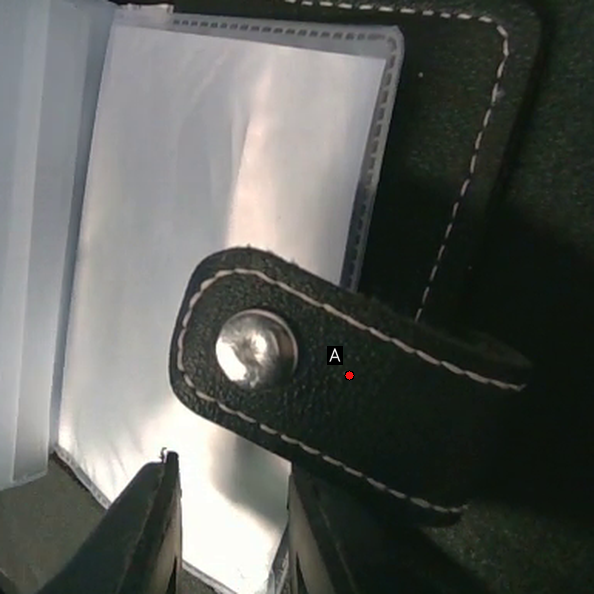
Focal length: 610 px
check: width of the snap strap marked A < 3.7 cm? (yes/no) yes
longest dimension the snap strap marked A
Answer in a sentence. It measures roughly 3.7 cm.
